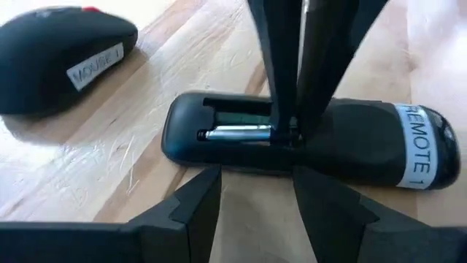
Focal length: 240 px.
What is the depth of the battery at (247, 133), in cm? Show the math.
Real span ≈ 3.0 cm
Edges: (206, 133), (270, 133)
Span in pixels = 270 − 206 = 64 px
Depth = focal length × real span ÷ span in pixels = 240 × 3.0 ÷ 64 = 11.2 cm
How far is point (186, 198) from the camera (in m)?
0.071
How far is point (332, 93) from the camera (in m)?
0.093
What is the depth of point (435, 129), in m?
0.111
